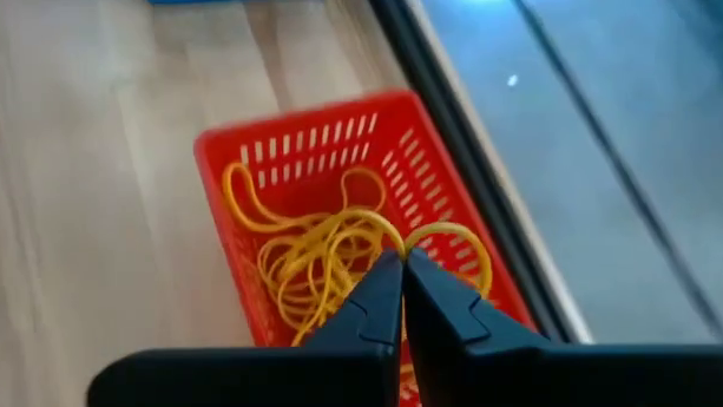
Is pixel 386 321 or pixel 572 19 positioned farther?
pixel 572 19

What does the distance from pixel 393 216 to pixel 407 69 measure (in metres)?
0.116

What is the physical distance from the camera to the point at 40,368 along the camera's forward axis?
172 millimetres

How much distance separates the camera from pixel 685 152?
1.660m

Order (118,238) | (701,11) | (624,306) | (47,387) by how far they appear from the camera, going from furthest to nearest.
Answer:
(701,11) → (624,306) → (118,238) → (47,387)

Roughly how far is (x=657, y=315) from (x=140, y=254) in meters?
1.591

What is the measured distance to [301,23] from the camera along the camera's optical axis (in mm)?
275

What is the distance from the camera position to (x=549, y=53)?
1.624 m

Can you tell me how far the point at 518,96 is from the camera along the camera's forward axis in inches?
58.37

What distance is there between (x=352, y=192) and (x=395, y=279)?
0.151 m

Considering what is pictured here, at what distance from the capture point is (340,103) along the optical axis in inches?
7.49

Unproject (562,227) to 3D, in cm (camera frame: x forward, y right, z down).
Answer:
(130.4, 69.3, 8.2)

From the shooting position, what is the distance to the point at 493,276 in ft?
0.599

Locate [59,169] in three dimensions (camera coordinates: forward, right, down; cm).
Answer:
(20.2, -15.8, -1.8)

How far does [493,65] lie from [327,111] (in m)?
1.522

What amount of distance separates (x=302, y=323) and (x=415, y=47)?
0.666 feet

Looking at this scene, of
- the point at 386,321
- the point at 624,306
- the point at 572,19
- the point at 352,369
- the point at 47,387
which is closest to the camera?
the point at 352,369

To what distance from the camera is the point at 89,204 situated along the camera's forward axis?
199 mm

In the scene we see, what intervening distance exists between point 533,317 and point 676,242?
1.680m

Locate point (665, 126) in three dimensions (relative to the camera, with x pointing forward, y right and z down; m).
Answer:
(1.688, 1.380, -0.347)

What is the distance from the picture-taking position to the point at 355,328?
6.3 centimetres

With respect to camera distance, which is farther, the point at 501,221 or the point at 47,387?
the point at 501,221

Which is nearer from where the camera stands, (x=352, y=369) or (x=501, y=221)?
(x=352, y=369)
